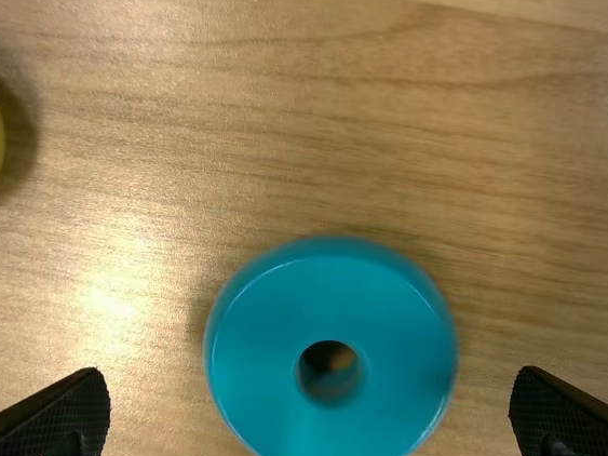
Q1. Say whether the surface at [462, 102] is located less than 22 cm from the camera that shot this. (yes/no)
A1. Yes

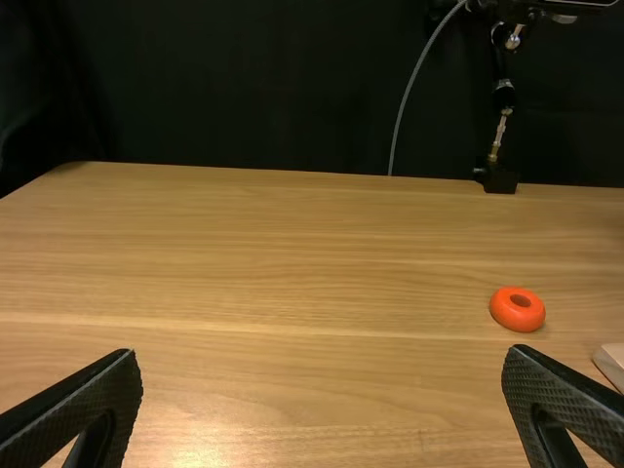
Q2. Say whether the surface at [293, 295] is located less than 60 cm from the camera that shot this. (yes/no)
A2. Yes

